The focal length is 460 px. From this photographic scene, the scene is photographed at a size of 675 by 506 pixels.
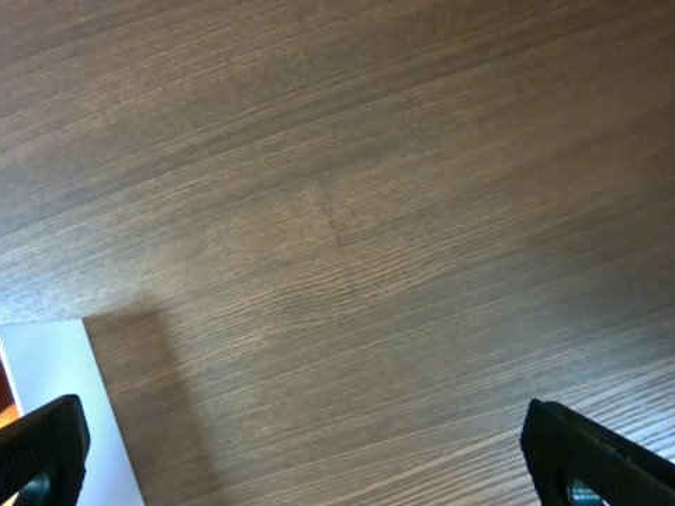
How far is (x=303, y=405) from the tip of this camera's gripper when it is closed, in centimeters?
24.9

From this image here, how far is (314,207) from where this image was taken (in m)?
0.348

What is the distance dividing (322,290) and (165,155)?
6.39 inches

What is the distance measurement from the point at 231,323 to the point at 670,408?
1.054 feet

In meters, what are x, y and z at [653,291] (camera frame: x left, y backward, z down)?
(-0.231, -0.343, 0.028)

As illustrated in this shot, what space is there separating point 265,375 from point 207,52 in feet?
0.848

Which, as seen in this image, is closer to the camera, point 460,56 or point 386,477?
point 386,477

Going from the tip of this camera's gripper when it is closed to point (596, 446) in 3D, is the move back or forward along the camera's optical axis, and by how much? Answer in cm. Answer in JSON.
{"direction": "back", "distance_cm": 2.0}

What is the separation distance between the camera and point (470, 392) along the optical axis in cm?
33.4

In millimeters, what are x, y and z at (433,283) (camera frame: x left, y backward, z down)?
(-71, -342, 22)

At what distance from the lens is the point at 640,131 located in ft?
1.172

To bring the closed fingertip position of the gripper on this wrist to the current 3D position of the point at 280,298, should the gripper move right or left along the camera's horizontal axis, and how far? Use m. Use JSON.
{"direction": "left", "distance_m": 0.038}

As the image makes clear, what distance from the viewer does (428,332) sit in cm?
33.8

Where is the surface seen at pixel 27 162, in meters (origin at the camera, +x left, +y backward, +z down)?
(0.247, -0.349, -0.072)

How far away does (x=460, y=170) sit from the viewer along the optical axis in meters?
0.352

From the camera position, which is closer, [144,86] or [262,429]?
[262,429]

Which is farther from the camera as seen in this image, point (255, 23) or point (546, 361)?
point (255, 23)

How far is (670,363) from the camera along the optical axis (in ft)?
1.107

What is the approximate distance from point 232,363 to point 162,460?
0.283 feet

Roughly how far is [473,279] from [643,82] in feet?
0.674

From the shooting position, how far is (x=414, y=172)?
1.154 ft

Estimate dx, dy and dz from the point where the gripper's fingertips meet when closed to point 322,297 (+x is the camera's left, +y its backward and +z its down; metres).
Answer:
(0.007, -0.245, -0.002)

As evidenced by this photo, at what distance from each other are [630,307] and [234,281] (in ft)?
0.960

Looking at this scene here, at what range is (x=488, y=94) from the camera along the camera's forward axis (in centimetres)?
35.9

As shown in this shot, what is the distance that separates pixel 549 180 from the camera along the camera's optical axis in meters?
0.352
